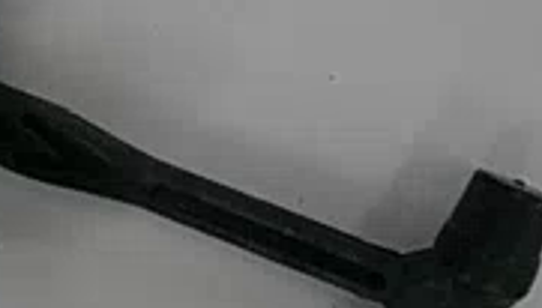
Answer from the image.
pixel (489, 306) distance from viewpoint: 17 cm
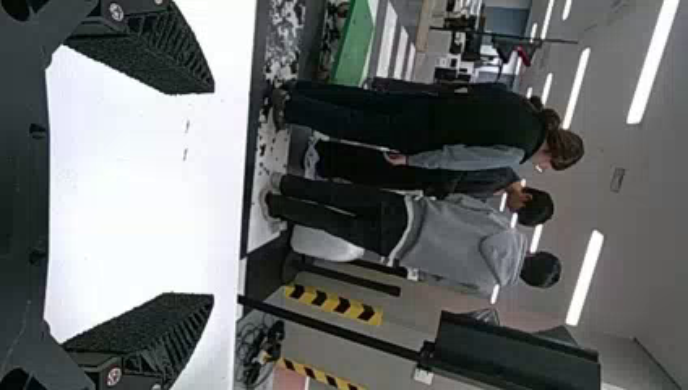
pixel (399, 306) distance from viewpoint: 268 cm
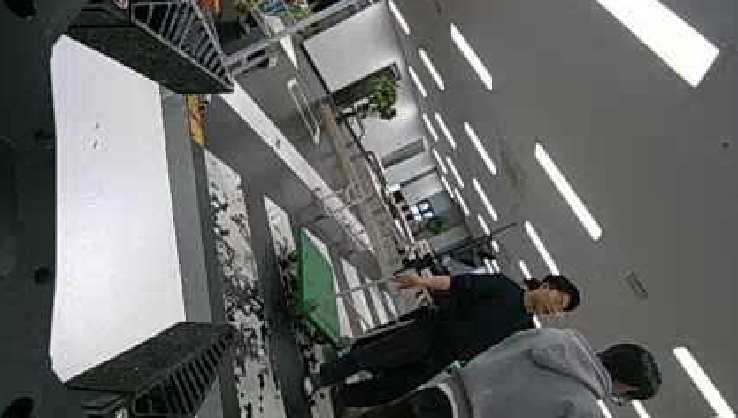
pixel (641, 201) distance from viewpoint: 296 cm
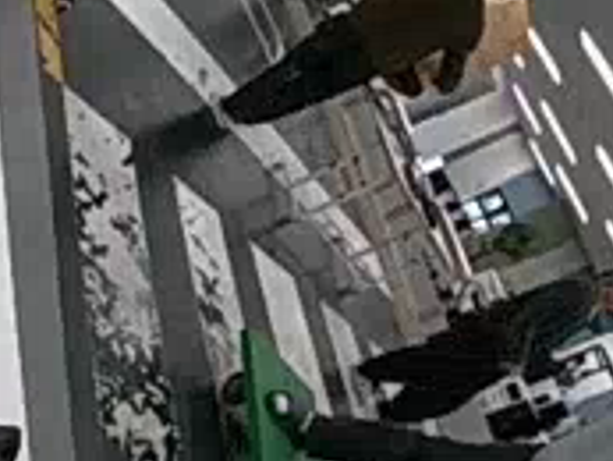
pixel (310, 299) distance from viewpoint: 444 cm
